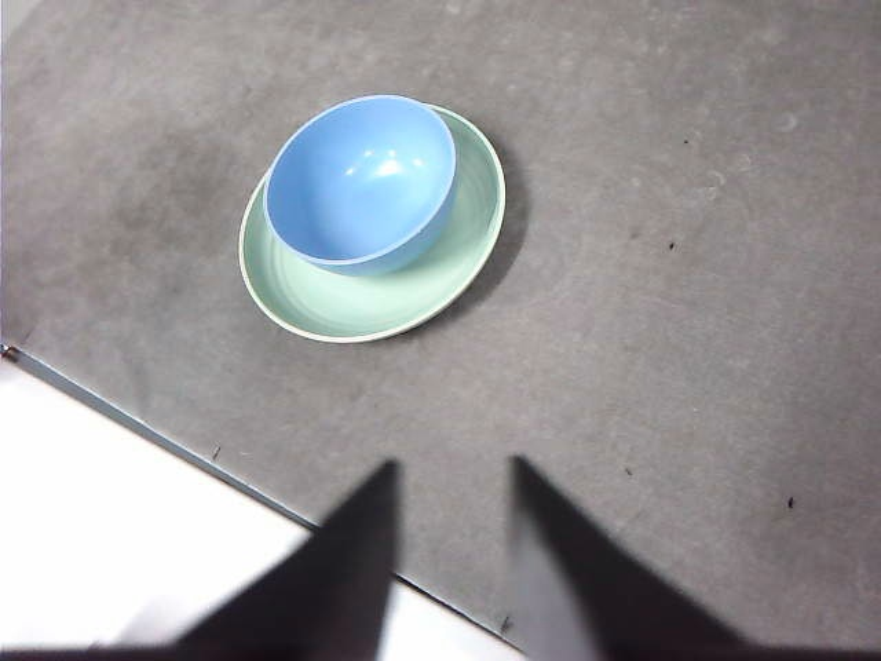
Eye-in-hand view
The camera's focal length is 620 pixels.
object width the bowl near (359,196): 128mm.
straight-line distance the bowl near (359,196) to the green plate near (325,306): 88mm.
